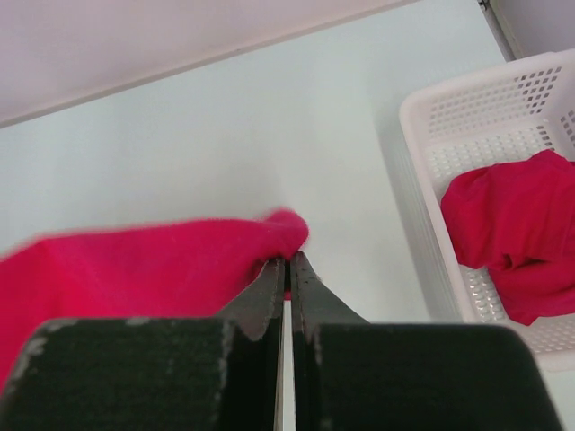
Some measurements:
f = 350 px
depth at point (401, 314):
483 mm
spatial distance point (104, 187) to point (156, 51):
273 mm
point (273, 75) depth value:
640 mm
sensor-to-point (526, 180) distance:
405 mm
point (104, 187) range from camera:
648 mm
